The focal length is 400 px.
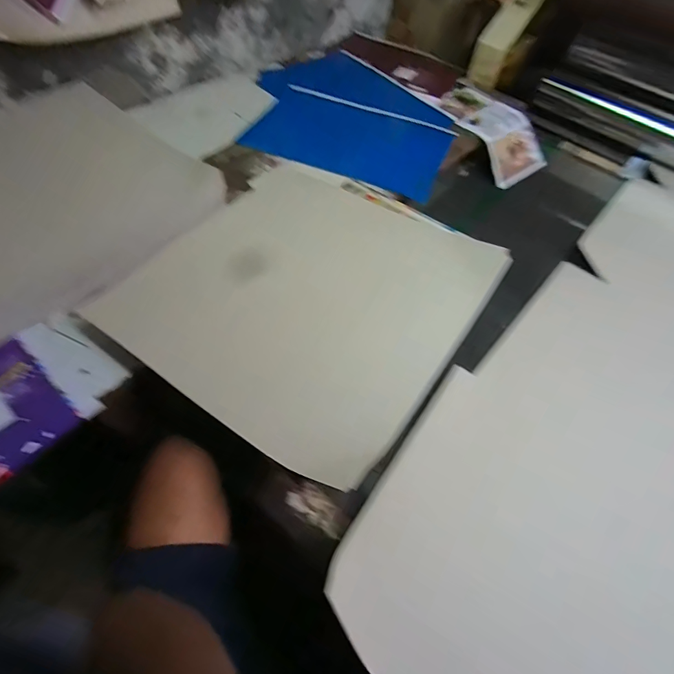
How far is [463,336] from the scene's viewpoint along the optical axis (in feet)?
1.808

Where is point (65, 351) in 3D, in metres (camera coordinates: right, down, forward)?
(-0.388, 0.021, 0.573)

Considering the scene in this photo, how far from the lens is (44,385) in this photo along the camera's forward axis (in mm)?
532

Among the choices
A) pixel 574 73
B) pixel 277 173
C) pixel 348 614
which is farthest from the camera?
pixel 574 73

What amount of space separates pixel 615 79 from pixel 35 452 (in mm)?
1586

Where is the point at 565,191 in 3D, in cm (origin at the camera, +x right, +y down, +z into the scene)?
(59.0, -37.6, 103.9)

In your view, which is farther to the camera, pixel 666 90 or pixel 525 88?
pixel 525 88

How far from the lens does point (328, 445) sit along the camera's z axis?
0.462 m

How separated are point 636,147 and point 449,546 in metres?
1.204

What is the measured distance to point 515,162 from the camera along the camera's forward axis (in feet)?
3.425

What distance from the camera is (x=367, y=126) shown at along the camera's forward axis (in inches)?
43.86

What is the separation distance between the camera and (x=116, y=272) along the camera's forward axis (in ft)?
1.982

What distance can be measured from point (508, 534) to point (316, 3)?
1.360m

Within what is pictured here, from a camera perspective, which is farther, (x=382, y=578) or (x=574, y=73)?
(x=574, y=73)

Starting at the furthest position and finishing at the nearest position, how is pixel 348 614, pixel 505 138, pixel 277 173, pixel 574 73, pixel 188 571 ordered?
pixel 574 73 → pixel 505 138 → pixel 277 173 → pixel 348 614 → pixel 188 571

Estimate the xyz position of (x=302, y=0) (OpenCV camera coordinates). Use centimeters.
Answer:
(-9.4, -91.6, 109.2)

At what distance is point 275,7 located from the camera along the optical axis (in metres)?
1.053

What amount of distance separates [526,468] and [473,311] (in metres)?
0.260

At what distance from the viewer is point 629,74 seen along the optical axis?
1.110m

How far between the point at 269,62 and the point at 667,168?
3.773 ft

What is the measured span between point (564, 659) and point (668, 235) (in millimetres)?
917

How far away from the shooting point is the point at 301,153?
115.7 cm

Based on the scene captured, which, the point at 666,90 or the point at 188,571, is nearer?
the point at 188,571
